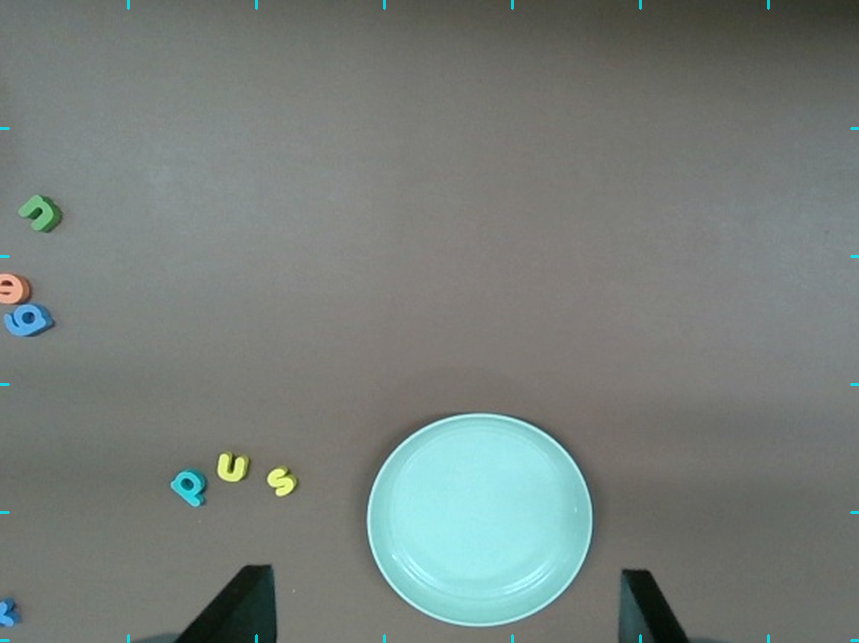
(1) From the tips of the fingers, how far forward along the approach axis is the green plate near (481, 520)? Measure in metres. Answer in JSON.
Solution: {"result_m": 0.363}
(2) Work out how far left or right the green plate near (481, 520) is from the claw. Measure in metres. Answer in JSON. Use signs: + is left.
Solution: {"left_m": -0.005}
